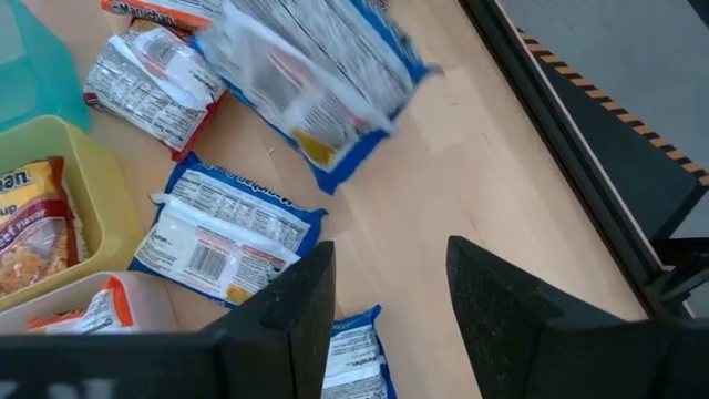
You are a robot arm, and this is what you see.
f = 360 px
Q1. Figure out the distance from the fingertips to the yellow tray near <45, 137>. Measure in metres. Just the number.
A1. 0.349

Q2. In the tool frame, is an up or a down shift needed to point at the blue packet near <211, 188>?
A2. down

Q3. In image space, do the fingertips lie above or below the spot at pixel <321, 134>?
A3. below

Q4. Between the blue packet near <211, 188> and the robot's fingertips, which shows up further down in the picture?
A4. the robot's fingertips

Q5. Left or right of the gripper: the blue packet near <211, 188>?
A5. left

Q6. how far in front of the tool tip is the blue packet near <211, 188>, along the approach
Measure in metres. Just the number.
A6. 0.199

